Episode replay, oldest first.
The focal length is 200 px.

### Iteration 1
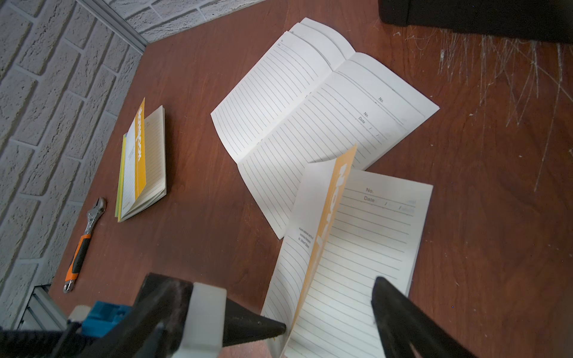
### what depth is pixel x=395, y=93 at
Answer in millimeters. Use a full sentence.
From the viewpoint of this photo, pixel x=395, y=93 is 252mm away.

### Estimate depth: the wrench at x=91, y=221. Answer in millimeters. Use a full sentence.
The depth at the wrench at x=91, y=221 is 466mm.

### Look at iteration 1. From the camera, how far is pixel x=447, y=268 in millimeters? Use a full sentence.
Pixel x=447, y=268 lies at roughly 190mm from the camera.


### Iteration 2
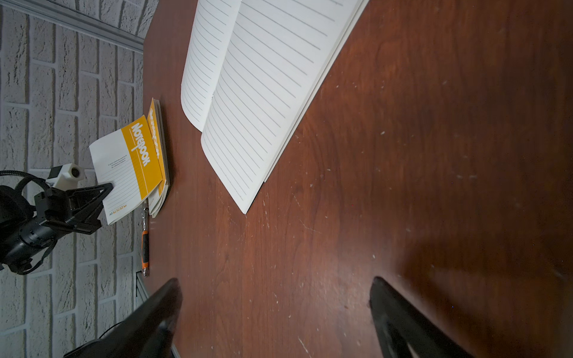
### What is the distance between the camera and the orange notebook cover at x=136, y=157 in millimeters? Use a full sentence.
In this image, the depth of the orange notebook cover at x=136, y=157 is roughly 423mm.


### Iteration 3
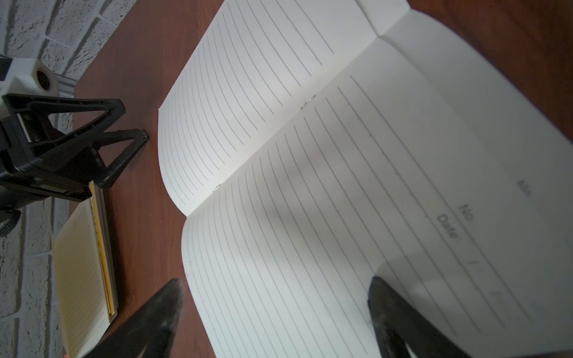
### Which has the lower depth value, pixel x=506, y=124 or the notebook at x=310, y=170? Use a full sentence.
For pixel x=506, y=124 versus the notebook at x=310, y=170, closer to the camera is pixel x=506, y=124.

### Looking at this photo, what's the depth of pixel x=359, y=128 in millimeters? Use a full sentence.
From where the picture was taken, pixel x=359, y=128 is about 108mm away.

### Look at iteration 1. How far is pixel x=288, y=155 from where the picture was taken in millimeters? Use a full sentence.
The camera's distance to pixel x=288, y=155 comes out to 292mm.

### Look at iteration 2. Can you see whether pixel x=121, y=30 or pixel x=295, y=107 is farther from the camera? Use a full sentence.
Comparing how far pixel x=121, y=30 and pixel x=295, y=107 are from the camera, the farther is pixel x=121, y=30.

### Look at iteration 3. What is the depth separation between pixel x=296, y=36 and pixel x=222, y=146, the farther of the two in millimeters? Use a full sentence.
How much farther pixel x=222, y=146 is than pixel x=296, y=36 from the camera: 37mm.

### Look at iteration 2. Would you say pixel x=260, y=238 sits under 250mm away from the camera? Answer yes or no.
yes

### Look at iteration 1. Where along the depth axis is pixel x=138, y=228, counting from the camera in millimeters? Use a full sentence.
The distance from the camera to pixel x=138, y=228 is 400mm.

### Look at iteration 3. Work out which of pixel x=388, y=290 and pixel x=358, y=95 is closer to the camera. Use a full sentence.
In the depth comparison of pixel x=388, y=290 and pixel x=358, y=95, the closer one is pixel x=388, y=290.

